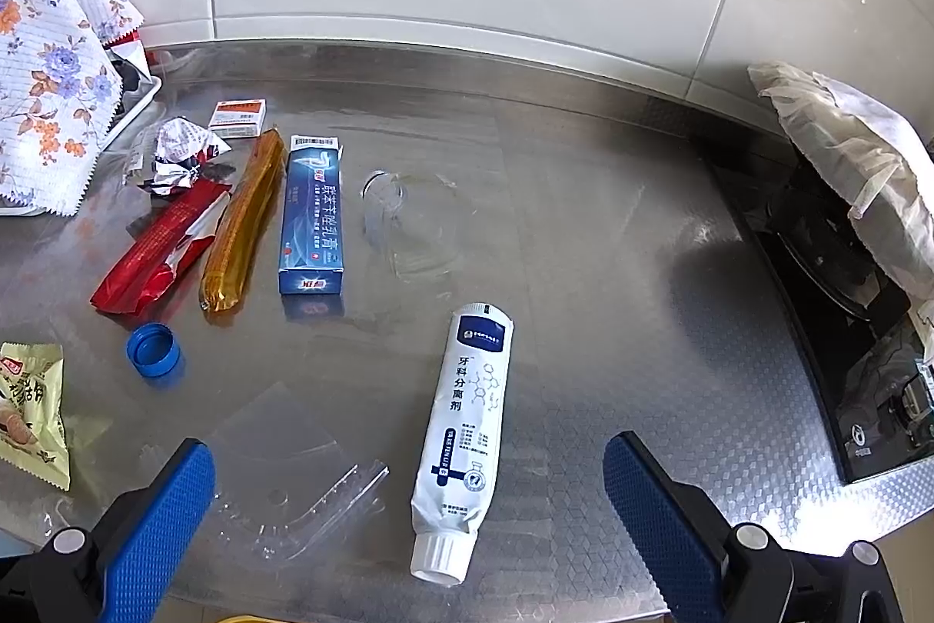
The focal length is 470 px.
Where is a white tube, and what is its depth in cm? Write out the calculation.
Position in the image: (463, 438)
Opposite edges: (425, 436), (500, 452)
Size in the image = √((500 − 425)² + (452 − 436)²) = 77 px
Actual size ≈ 4.0 cm
Depth = focal length × actual size / size in the image = 470 × 4.0 / 77 = 24.4 cm
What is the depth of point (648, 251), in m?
0.36
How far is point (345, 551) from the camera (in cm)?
20.3
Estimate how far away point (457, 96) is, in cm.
49.7
